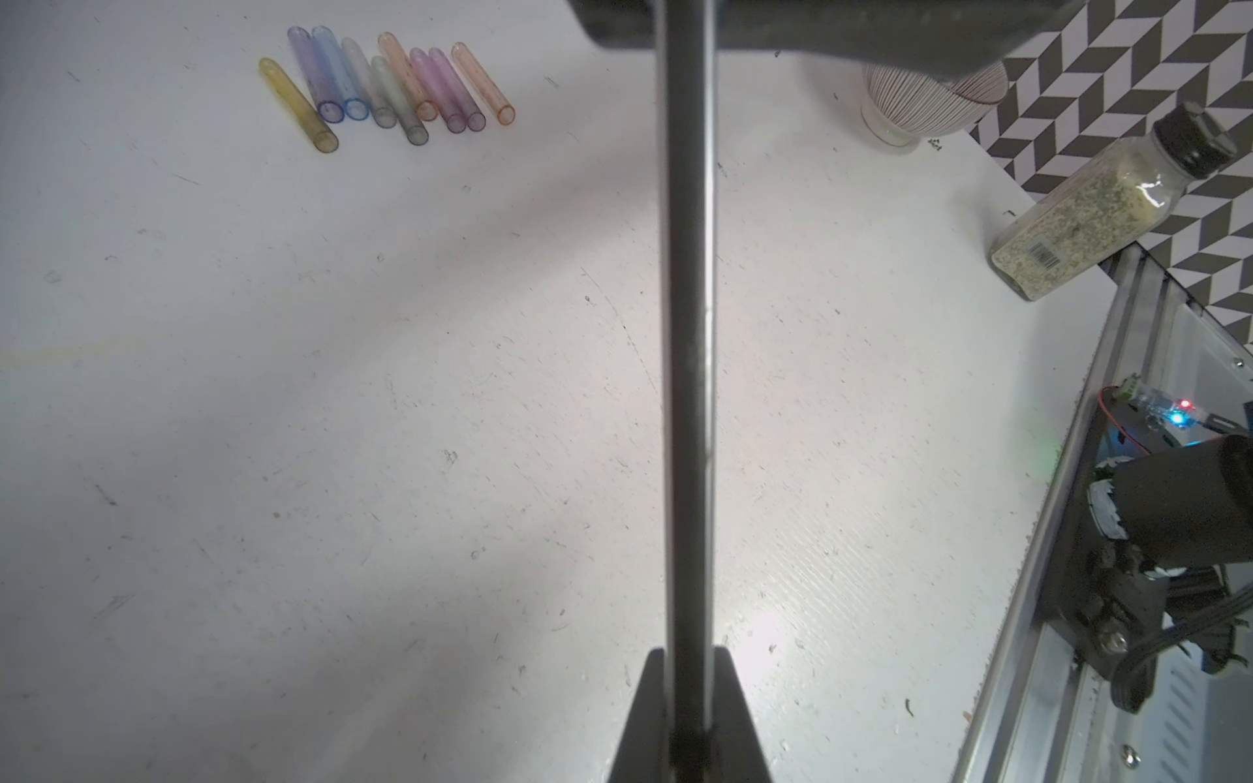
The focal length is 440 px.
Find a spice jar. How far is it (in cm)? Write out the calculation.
Pixel: (1098, 203)
Edges: (1082, 166), (1140, 237)
Apparent size = √((1140 - 1082)² + (237 - 166)²) = 92 px
Real size ≈ 5.9 cm
Distance from the camera = focal length · real size / apparent size = 440 · 5.9 / 92 = 28.2 cm
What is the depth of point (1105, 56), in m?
0.388
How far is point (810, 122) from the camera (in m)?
0.327
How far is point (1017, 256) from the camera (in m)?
0.328
